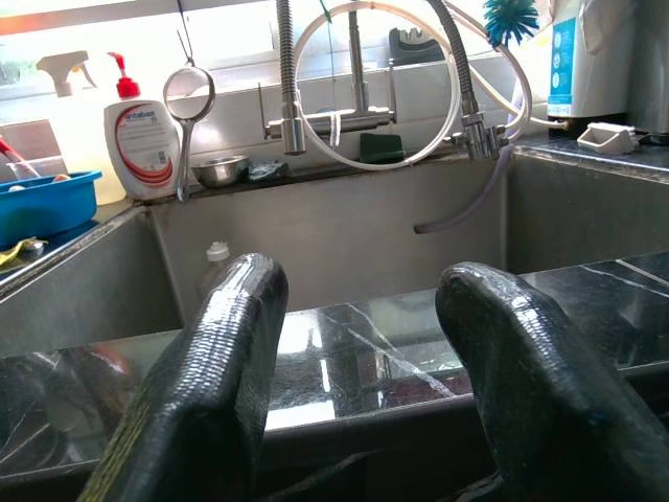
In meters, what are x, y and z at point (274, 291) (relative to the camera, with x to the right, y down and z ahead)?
(-0.014, 0.010, 0.090)

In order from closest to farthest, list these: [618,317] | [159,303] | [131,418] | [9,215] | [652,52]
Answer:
[131,418], [618,317], [9,215], [652,52], [159,303]

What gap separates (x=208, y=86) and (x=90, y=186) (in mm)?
214

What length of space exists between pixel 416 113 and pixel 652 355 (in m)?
0.546

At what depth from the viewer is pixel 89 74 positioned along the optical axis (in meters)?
0.552

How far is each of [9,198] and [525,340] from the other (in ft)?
1.591

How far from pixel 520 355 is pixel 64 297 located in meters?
0.405

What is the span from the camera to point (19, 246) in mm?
375

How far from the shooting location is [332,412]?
0.137m

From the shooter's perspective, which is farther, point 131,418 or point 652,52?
point 652,52

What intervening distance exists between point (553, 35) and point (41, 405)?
680 mm

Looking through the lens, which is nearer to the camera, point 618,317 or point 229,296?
point 229,296

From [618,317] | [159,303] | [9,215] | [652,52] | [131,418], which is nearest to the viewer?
[131,418]

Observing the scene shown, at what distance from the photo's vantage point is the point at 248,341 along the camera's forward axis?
6.7 cm

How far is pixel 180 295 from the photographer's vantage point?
620mm

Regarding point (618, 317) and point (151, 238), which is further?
point (151, 238)

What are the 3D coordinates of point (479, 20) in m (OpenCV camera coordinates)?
(0.160, -0.259, 0.476)

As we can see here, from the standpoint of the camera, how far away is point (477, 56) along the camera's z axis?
61.6 cm

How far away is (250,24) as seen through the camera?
0.640 meters

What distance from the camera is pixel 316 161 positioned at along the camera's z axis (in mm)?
611

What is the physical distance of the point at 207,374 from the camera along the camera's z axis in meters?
0.059

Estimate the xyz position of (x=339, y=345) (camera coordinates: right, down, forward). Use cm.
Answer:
(0.0, 4.1, 17.2)

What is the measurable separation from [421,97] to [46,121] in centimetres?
53.3
